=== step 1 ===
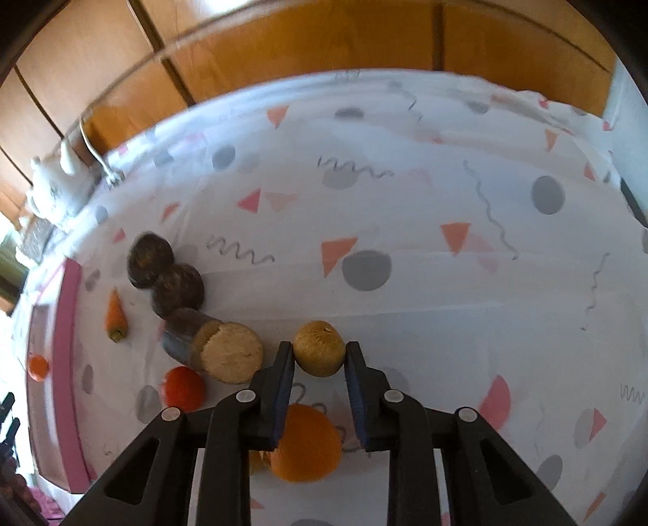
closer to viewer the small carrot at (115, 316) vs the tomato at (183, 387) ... the tomato
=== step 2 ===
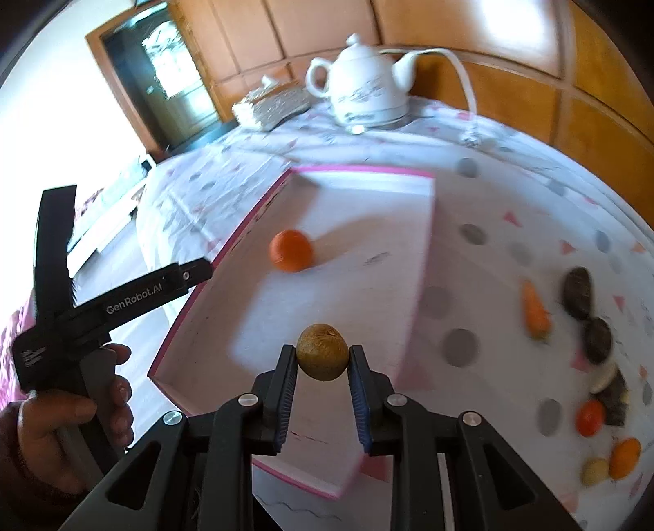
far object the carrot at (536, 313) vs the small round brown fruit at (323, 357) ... the carrot
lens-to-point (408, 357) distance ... 17.0 centimetres
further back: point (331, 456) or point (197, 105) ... point (197, 105)
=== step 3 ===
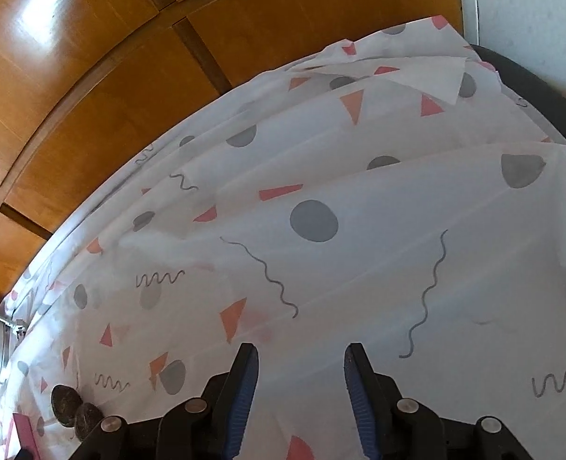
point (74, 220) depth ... 36.1 centimetres
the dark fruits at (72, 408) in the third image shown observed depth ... 20.2 centimetres
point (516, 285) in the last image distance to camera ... 13.5 centimetres
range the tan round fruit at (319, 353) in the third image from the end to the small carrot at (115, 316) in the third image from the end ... 18.7 centimetres
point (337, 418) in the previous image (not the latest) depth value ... 15.6 centimetres
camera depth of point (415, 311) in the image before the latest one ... 18.8 centimetres
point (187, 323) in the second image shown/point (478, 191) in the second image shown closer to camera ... point (187, 323) in the second image shown
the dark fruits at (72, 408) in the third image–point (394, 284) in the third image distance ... 33.8 centimetres
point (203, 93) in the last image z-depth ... 33.3 centimetres
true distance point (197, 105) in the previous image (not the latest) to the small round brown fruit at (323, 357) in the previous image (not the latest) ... 451.1 centimetres
